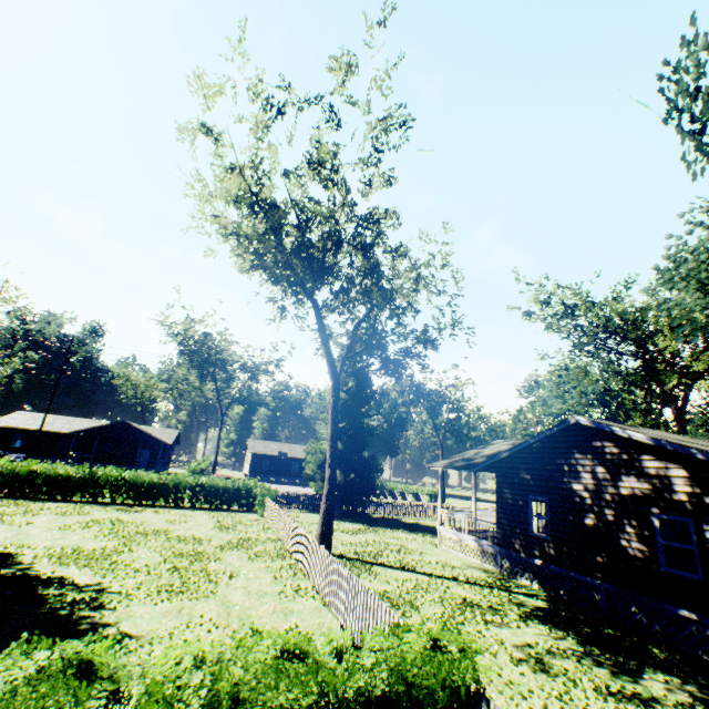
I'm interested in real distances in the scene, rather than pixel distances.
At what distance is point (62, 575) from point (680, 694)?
1612 centimetres

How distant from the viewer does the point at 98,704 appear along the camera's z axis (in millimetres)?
3357

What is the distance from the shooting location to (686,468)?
420 inches

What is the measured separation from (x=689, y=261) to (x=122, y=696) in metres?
22.8

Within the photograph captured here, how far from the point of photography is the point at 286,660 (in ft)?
14.1

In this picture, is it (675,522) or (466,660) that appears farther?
(675,522)

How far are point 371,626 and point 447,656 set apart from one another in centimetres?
346

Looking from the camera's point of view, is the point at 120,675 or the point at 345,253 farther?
the point at 345,253

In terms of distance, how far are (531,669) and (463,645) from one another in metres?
4.76

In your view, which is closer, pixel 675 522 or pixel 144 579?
pixel 144 579

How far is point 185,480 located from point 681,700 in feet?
87.9

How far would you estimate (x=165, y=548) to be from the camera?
1451 cm

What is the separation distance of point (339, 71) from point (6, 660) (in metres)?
16.4

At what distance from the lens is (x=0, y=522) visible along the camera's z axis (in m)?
16.1

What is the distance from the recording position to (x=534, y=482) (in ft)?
51.1

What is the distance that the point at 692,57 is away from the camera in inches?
342

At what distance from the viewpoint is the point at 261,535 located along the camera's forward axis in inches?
744

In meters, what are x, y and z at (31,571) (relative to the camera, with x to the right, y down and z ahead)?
(-9.87, 6.62, 10.84)

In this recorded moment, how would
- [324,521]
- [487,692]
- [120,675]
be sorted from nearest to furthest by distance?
[120,675] < [487,692] < [324,521]

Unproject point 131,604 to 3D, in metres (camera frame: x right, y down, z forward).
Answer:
(-5.86, 6.56, 9.31)

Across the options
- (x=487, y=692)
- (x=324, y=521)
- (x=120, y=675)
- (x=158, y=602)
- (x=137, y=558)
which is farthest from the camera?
(x=324, y=521)

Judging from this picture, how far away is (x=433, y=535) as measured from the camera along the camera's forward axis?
24.1 m

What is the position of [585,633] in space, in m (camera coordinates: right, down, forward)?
(6.85, 8.26, 10.51)
